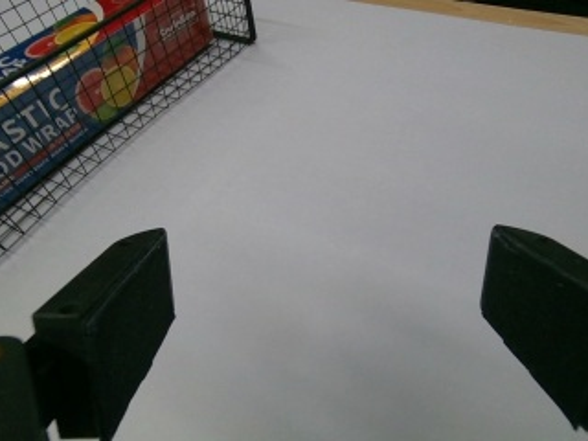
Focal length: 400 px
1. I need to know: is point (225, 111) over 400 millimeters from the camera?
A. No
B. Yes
A. No
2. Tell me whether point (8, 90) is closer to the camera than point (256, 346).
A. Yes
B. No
B. No
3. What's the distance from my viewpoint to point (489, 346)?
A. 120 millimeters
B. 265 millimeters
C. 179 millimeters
C. 179 millimeters
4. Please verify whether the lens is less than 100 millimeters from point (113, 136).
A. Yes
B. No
B. No
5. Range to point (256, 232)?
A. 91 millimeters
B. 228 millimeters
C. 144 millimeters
B. 228 millimeters
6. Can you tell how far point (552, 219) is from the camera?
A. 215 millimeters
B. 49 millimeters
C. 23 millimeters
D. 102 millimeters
A. 215 millimeters
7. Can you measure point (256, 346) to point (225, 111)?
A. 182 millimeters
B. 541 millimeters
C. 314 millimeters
A. 182 millimeters
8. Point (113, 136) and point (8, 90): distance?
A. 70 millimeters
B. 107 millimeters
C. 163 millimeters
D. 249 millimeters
A. 70 millimeters
